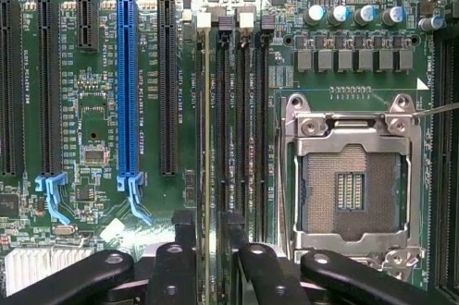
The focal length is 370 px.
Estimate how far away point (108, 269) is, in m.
0.092
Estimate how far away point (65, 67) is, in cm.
19.2
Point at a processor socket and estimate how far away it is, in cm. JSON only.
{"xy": [353, 175], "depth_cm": 19.0}
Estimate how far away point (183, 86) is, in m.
0.191
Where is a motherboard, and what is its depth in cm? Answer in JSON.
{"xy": [206, 66], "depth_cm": 18.3}
